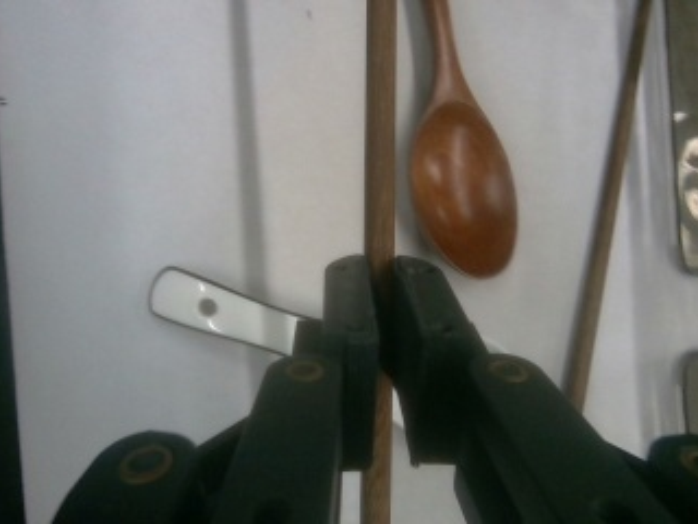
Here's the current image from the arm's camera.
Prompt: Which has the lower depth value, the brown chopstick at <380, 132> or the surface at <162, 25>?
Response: The brown chopstick at <380, 132> is nearer.

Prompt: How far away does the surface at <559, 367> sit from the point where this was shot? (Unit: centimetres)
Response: 19.8 cm from the camera.

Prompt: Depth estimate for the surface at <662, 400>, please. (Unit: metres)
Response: The surface at <662, 400> sits about 0.212 m away.

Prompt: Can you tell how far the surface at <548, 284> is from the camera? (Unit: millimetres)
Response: 197 mm or so.

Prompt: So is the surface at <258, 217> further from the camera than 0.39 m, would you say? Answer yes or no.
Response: no

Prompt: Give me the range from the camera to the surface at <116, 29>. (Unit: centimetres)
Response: The camera is 15.6 cm from the surface at <116, 29>.

